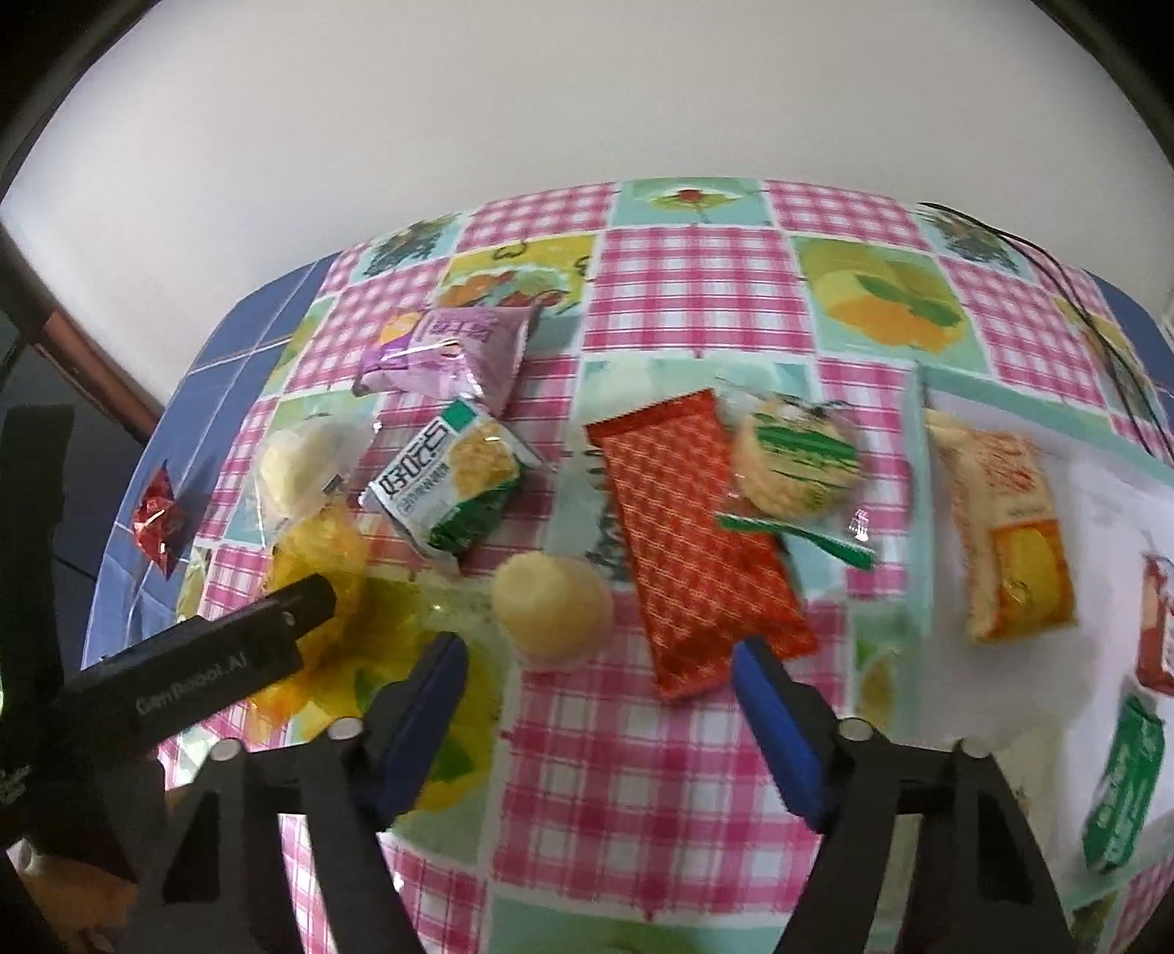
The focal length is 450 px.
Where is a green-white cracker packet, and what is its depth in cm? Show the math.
Pixel: (446, 488)
Edges: (405, 538), (500, 424)
Size in the image = √((500 − 405)² + (538 − 424)²) = 148 px
Physical size ≈ 6.2 cm
Distance from the camera = focal length × physical size / size in the image = 450 × 6.2 / 148 = 18.9 cm
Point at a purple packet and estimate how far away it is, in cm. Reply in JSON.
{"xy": [438, 352], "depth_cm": 20.6}
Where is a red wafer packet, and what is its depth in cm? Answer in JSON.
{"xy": [711, 588], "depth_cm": 15.6}
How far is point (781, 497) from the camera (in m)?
0.15
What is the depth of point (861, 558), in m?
0.15
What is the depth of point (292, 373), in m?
0.29
